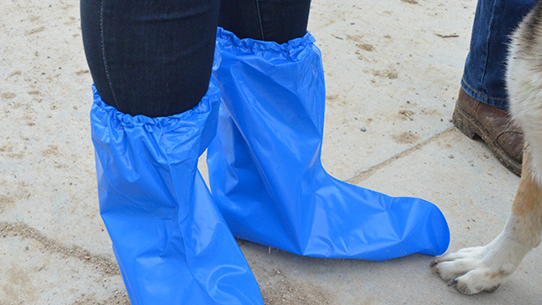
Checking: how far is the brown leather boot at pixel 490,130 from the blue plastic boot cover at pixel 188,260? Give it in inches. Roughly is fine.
24 inches

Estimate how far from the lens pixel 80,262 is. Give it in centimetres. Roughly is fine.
84 centimetres

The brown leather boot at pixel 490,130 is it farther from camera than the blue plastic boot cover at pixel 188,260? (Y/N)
Y

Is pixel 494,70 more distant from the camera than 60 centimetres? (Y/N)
Y

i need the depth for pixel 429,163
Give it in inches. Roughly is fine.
42 inches

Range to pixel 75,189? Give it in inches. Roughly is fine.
37 inches

